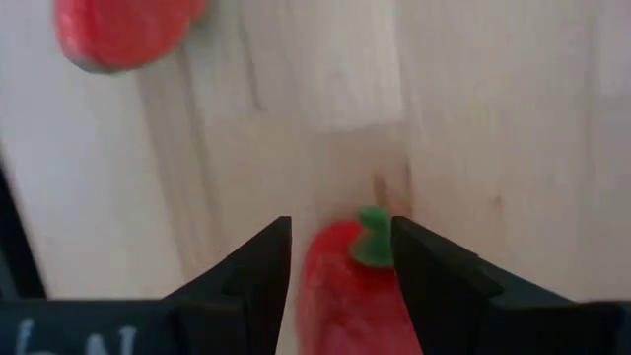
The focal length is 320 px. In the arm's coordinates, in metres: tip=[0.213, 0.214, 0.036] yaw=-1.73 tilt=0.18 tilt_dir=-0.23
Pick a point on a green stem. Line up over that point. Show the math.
Green stem: at (373, 242)
Going straight down, the gripper lands at: (335, 199)
Error right in the image ≈ 0.013 m
Error up in the image ≈ -0.010 m
Image right, in the arm's axes = (cos(yaw), sin(yaw)) = (cos(-1.73), sin(-1.73)) = (-0.159, -0.987)
Image up, in the arm's axes = (-sin(yaw), cos(yaw)) = (0.987, -0.159)
Move = error right × image right + error up × image up = 0.013 × (-0.159, -0.987) + (-0.010) × (0.987, -0.159) = (-0.012, -0.011) m
Target = tip + move = (0.213, 0.214) + (-0.012, -0.011) = (0.201, 0.203) m
Length of the move = √((-0.012)² + (-0.011)²) = 0.016 m
Lined up to begin with (within 0.02 m)? 0.016 < 0.02, so yes
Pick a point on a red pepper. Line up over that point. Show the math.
Red pepper: at (351, 281)
Going straight down, the gripper lands at: (335, 199)
Error right in the image ≈ 0.003 m
Error up in the image ≈ -0.021 m
Image right, in the arm's axes = (cos(yaw), sin(yaw)) = (cos(-1.73), sin(-1.73)) = (-0.159, -0.987)
Image up, in the arm's axes = (-sin(yaw), cos(yaw)) = (0.987, -0.159)
Move = error right × image right + error up × image up = 0.003 × (-0.159, -0.987) + (-0.021) × (0.987, -0.159) = (-0.021, 0.000) m
Target = tip + move = (0.213, 0.214) + (-0.021, 0.000) = (0.192, 0.214) m
Length of the move = √((-0.021)² + 0.000²) = 0.021 m
Lined up to begin with (within 0.02 m)? 0.021 ≥ 0.02, so no
